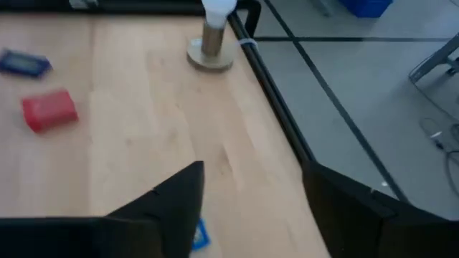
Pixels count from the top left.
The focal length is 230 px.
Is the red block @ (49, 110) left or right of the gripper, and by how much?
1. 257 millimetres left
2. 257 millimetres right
1
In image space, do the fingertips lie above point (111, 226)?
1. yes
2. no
1
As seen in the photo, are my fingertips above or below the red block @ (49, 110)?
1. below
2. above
1
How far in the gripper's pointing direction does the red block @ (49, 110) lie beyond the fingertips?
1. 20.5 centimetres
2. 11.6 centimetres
1
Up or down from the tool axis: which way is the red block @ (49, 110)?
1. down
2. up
1
